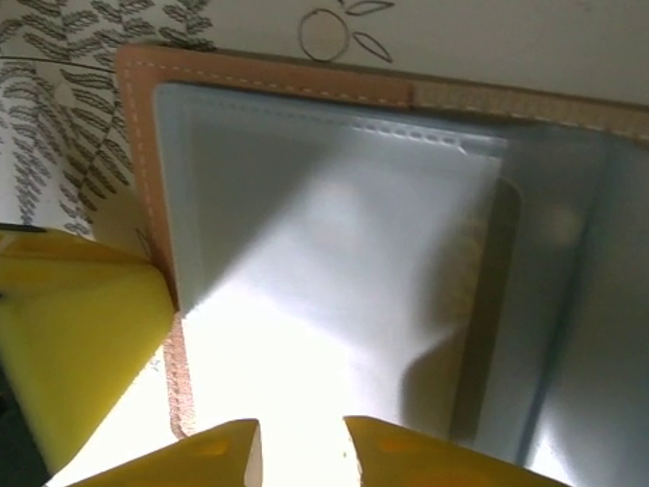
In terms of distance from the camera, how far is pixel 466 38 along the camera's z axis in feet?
0.241

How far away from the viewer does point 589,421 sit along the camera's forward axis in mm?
85

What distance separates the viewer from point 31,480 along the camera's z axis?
0.318ft

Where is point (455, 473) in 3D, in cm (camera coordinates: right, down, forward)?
(1.7, 3.0, 7.2)

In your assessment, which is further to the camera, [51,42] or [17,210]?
[17,210]

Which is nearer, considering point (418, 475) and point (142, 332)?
point (418, 475)

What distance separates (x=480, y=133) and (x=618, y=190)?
0.061 ft

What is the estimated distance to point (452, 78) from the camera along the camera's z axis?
77 mm

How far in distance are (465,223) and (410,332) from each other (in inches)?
0.91

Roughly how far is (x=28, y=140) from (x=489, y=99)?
0.113m

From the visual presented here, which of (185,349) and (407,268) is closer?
(407,268)

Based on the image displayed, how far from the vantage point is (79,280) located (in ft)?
0.338

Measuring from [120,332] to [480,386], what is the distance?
69 mm

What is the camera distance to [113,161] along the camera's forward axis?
12.0 cm

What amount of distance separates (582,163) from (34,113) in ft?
0.390

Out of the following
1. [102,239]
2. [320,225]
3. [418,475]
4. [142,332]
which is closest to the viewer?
[418,475]

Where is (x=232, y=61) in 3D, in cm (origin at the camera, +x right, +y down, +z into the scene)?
(-1.6, -3.1, 9.2)

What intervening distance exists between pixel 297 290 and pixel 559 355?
0.147 ft

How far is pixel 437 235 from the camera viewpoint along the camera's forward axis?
0.273 ft

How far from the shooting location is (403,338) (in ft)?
0.311

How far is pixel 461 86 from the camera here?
2.96 inches

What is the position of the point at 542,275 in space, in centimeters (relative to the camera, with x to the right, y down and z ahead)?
(3.1, 0.4, 7.9)

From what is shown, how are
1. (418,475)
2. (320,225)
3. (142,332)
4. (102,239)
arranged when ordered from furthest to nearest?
(102,239), (142,332), (320,225), (418,475)
